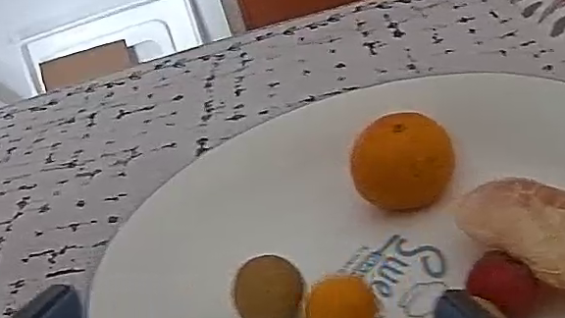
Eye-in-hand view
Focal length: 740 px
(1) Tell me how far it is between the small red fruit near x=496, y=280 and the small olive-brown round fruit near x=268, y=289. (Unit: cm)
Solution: 7.9
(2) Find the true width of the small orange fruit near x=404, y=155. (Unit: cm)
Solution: 4.2
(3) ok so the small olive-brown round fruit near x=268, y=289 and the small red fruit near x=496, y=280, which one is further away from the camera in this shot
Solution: small olive-brown round fruit
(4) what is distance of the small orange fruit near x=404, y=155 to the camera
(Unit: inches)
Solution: 11.0
